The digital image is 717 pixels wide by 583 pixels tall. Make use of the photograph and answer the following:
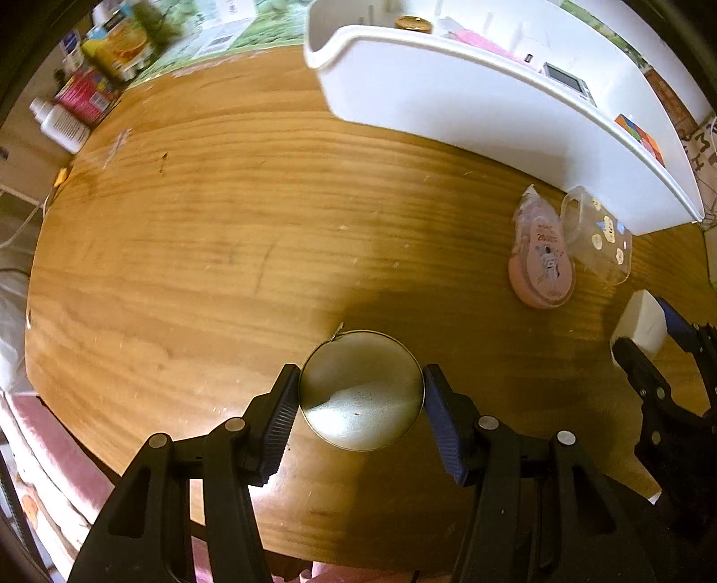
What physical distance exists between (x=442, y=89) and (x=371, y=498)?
0.24 m

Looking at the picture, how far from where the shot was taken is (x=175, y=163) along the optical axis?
0.546 ft

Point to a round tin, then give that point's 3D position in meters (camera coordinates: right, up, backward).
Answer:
(361, 396), at (0.001, -0.037, -0.101)

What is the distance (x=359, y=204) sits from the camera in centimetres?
15.6

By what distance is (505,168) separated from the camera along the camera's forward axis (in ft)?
0.52

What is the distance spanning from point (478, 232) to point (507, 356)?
0.08m

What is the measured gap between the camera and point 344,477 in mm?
139

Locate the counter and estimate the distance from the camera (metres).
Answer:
(224,233), 0.157 metres

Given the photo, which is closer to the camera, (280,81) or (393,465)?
(393,465)

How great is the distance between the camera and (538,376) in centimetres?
14.2

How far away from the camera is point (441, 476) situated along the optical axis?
0.452ft

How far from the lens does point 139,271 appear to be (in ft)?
0.52

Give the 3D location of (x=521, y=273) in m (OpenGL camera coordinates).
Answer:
(0.090, 0.015, -0.134)

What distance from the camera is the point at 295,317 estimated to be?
0.493ft

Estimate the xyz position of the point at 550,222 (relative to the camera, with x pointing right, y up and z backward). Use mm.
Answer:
(120, 49, -136)

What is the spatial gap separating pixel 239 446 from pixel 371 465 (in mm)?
100

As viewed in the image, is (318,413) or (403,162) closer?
(318,413)

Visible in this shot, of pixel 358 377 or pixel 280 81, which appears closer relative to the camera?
pixel 358 377

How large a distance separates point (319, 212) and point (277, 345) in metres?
0.08
